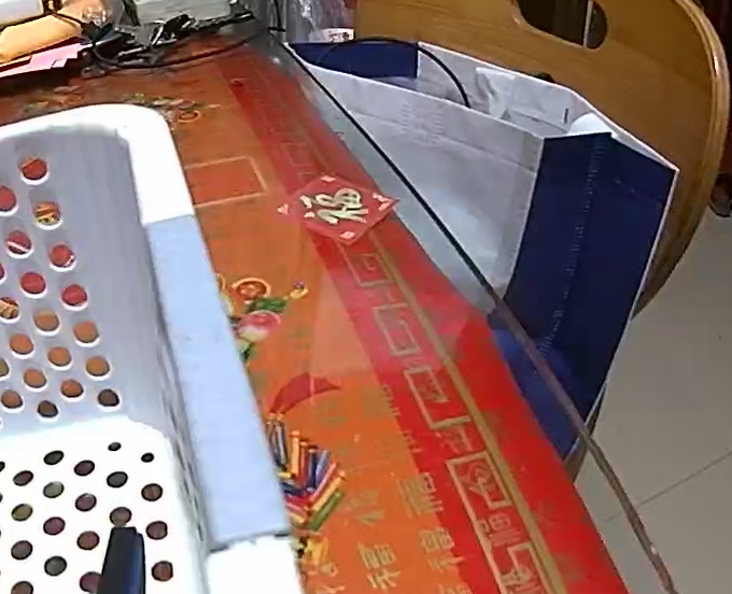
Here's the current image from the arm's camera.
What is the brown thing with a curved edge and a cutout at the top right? A wooden chair back
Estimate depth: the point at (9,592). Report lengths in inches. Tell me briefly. It's 6.7 inches away.
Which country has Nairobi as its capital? Kenya
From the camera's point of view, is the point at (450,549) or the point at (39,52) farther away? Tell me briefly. The point at (39,52) is the more distant one.
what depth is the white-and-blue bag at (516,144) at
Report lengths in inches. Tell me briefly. I'd say 18.4 inches.
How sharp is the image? It is somewhat soft and grainy, though the main objects are still clear.
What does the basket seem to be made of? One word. Plastic
